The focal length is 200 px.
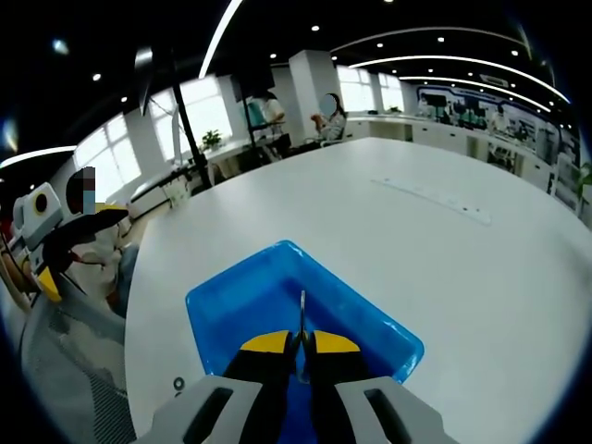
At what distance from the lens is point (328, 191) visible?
0.415 meters

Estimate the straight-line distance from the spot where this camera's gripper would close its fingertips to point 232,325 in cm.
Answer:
9.5

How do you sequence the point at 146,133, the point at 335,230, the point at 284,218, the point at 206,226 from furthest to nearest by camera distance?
1. the point at 146,133
2. the point at 206,226
3. the point at 284,218
4. the point at 335,230

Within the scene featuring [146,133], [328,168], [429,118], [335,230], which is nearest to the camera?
[335,230]

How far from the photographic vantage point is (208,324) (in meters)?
0.159

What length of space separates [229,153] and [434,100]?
5267 mm

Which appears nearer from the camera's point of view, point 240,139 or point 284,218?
point 284,218

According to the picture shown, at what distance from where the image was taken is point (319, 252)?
25.9 cm

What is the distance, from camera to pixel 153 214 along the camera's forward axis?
10.194ft

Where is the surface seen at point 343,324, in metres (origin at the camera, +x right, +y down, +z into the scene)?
(0.040, 0.076, 0.155)

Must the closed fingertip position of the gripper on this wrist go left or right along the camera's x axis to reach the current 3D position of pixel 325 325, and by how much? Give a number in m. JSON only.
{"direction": "right", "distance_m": 0.021}

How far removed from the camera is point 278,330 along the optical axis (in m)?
0.172

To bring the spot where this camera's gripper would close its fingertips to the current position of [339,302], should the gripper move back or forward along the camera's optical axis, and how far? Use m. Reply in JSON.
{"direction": "forward", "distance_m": 0.023}

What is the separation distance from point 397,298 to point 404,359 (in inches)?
3.54

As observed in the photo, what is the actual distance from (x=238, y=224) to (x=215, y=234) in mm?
50

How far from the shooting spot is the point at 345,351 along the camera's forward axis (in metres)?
0.078

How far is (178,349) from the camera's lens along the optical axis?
164 millimetres

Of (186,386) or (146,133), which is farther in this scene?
(146,133)

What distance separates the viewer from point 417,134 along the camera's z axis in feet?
6.423

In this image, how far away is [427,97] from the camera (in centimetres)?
329.8

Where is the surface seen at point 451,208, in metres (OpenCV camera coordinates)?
(0.290, -0.054, 0.281)

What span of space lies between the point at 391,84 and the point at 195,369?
7.553 m

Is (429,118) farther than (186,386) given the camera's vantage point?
Yes

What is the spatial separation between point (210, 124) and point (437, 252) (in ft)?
14.209

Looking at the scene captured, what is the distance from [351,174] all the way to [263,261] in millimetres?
388

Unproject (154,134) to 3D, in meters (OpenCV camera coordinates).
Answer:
(-2.845, -2.043, 2.693)

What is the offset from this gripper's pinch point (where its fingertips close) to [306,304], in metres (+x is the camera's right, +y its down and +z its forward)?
(0.005, 0.007, 0.065)
